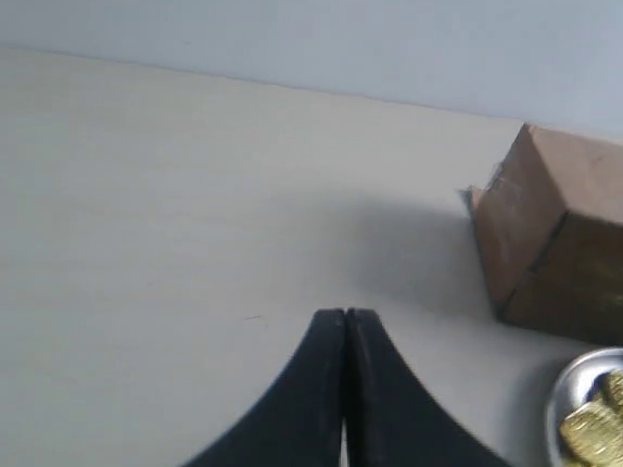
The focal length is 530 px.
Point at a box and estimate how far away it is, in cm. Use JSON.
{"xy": [584, 219], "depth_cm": 35.6}
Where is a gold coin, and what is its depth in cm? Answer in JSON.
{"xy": [594, 431], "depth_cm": 33.5}
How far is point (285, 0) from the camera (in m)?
0.62
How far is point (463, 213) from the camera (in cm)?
52.8
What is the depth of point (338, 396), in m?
0.08
